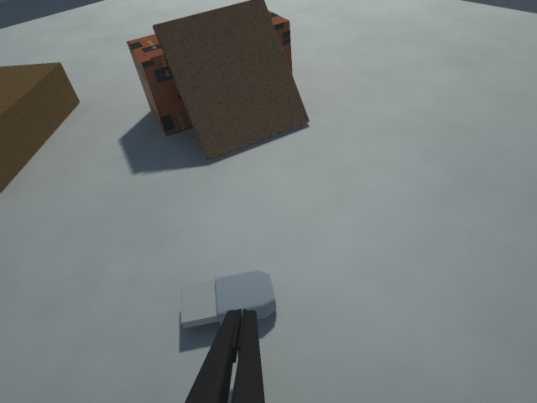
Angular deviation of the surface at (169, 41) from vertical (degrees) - 39°
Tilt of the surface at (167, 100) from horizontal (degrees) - 90°
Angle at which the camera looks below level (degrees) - 43°
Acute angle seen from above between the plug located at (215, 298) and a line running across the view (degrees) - 9°
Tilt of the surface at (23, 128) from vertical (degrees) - 0°
